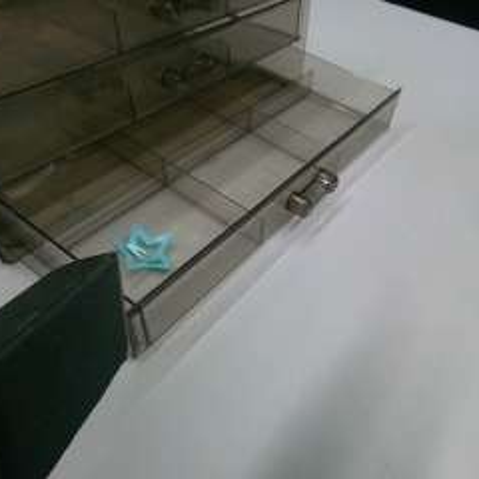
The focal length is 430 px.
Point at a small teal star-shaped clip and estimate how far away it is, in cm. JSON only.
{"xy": [142, 258], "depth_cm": 19.9}
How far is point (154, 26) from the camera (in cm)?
19.7
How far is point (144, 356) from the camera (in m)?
0.17
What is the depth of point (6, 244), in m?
0.19
